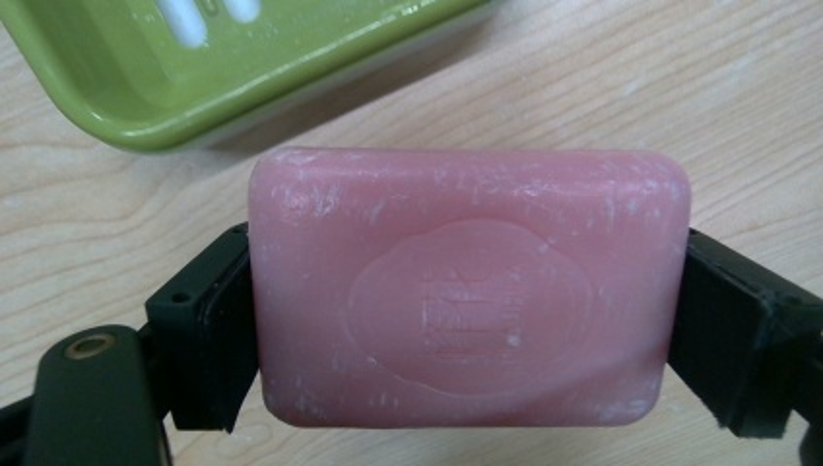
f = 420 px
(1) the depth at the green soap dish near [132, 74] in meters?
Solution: I'd estimate 0.118 meters.
